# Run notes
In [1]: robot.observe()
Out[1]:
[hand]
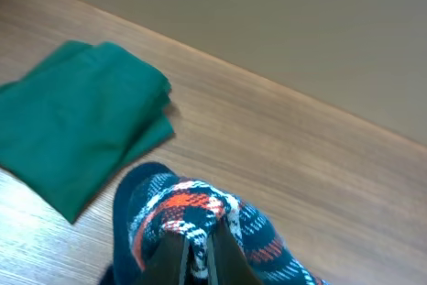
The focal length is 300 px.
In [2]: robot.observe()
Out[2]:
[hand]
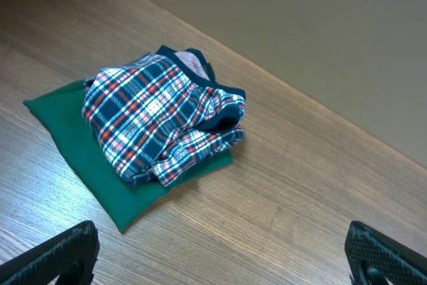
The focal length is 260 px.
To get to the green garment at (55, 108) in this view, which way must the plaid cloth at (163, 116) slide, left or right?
Left
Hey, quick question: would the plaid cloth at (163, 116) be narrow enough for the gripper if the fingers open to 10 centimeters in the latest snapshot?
Nope
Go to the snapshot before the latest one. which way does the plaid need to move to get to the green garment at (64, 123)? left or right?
Left
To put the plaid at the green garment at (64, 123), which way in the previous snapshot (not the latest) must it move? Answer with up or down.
Up
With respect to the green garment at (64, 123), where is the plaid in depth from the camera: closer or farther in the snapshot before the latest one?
Closer
